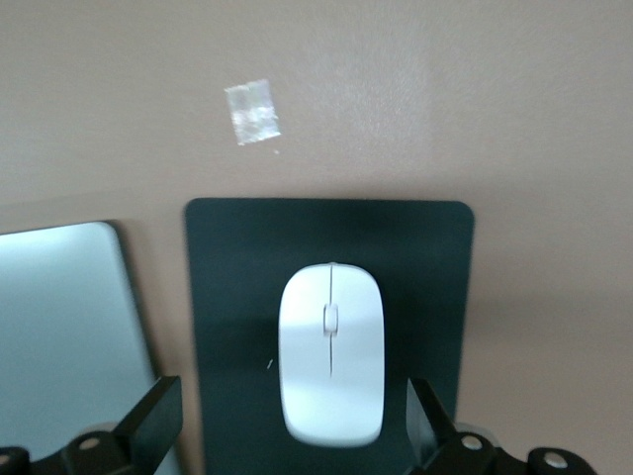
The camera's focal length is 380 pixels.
<question>depth from camera for the surface at [600, 337]
I need it in mm. Just the number.</question>
<answer>214</answer>
<question>quick q: the surface at [363, 381] under 300 millimeters from the cam?</question>
<answer>Yep</answer>
<question>Distance of the mouse seen at [331, 350] from the lens (mm)? Just the number.</question>
<answer>219</answer>
<question>Compute the depth of the surface at [536, 57] in camera coordinates. I need it in mm. Just the number.</question>
<answer>186</answer>
<question>How far away does the surface at [276, 415] sit from the point where this was shot (mm)? Just the number.</question>
<answer>243</answer>
<question>Determine whether the surface at [616, 166] or the surface at [474, 446] is closer to the camera.</question>
<answer>surface at [474, 446]</answer>
<question>From this vantage point, how far off is the surface at [368, 119] (mm)? Just the number.</question>
<answer>199</answer>
